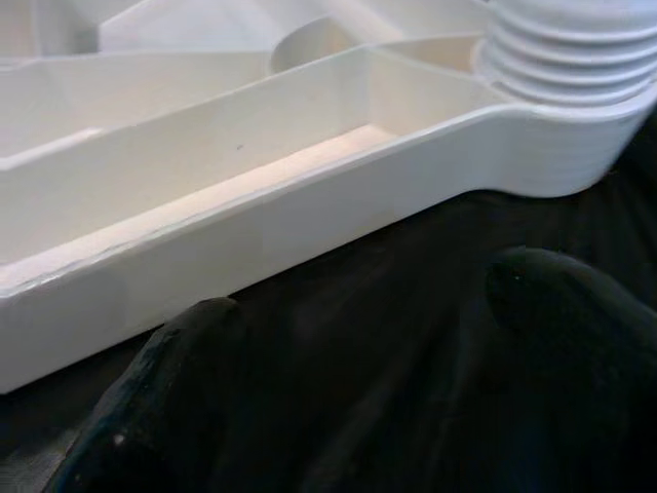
Operator: Range to the corner socket at (x=575, y=62)?
Robot: 130 millimetres
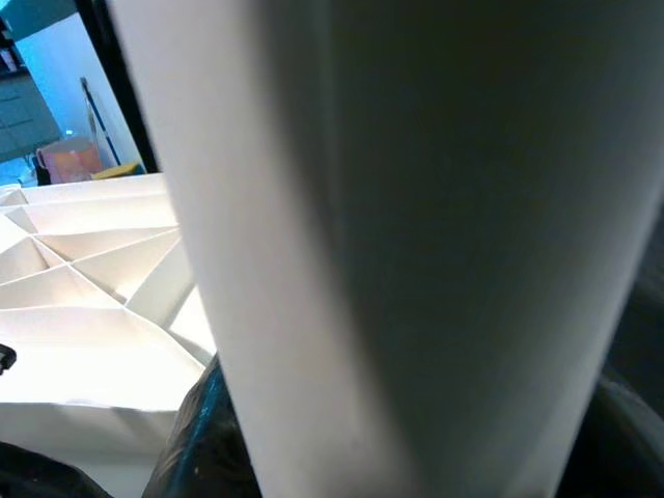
Operator: Range to the leg at (x=416, y=250)?
Robot: 49 millimetres
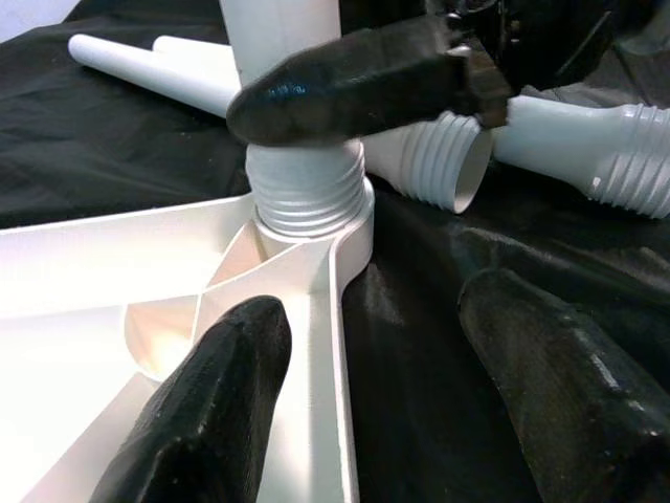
Operator: Range to the surface at (x=34, y=118)?
Robot: 370 millimetres
